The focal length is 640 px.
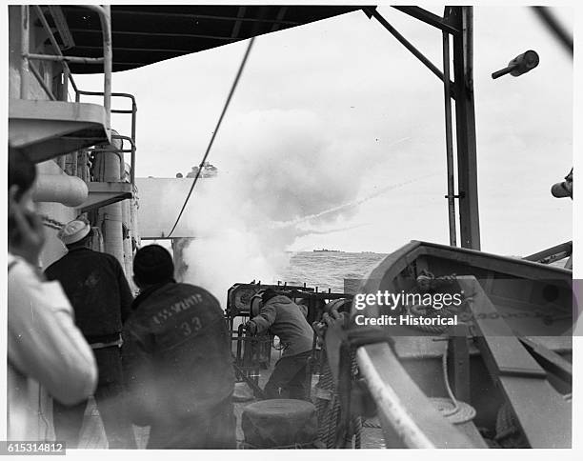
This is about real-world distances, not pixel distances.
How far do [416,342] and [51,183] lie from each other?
180 cm

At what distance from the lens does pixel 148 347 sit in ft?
7.75

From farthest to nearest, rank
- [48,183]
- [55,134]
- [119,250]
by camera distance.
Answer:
[119,250] → [48,183] → [55,134]

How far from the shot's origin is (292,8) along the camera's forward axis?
4188 mm

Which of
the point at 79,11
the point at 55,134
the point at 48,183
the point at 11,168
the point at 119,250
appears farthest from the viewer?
the point at 119,250

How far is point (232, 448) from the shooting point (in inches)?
105

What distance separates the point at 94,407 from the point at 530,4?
3182mm

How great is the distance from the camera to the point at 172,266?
8.25 ft

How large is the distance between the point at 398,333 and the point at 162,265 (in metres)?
1.15

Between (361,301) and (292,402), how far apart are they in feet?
4.93

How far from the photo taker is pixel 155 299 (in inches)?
95.0

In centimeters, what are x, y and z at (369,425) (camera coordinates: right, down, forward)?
(54, 137, 449)

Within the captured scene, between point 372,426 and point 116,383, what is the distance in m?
2.20

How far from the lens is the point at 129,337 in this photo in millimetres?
2363

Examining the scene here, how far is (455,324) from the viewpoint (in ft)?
9.95

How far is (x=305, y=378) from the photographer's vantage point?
4809 mm

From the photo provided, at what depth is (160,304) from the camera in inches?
94.7

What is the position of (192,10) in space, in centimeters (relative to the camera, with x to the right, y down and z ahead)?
(-64, -143, 414)

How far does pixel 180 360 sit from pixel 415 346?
114 centimetres

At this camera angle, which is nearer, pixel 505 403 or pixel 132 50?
pixel 505 403

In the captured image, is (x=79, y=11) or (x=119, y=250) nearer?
(x=79, y=11)

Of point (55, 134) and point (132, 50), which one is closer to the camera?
point (55, 134)

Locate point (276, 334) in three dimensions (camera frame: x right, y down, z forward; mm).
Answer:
(-111, 784, 4809)
